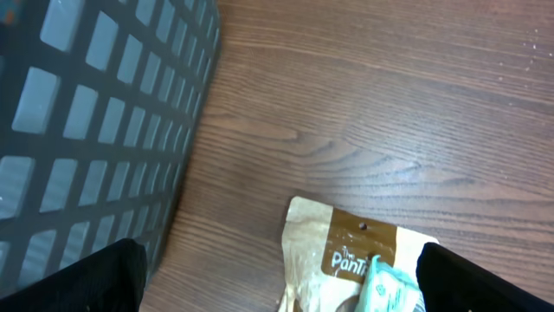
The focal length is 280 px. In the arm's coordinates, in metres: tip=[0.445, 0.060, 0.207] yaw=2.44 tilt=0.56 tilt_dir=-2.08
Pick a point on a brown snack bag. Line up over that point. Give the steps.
Brown snack bag: at (333, 239)
Where the gripper would land: (298, 206)
Error right in the picture ~ 0.034 m
Error up in the picture ~ -0.030 m
Picture right, in the arm's axes = (cos(yaw), sin(yaw)) = (cos(2.44), sin(2.44)) = (-0.764, 0.645)
Picture up, in the arm's axes = (-sin(yaw), cos(yaw)) = (-0.645, -0.764)
Move = error right * picture right + error up * picture up = 0.034 * (-0.764, 0.645) + (-0.030) * (-0.645, -0.764) = (-0.007, 0.045) m
New position = tip + move = (0.445, 0.060) + (-0.007, 0.045) = (0.438, 0.105) m
Length of the move = sqrt((-0.007)**2 + 0.045**2) = 0.046 m
Lined up before the move (within 0.02 m)? 0.046 >= 0.02, so no
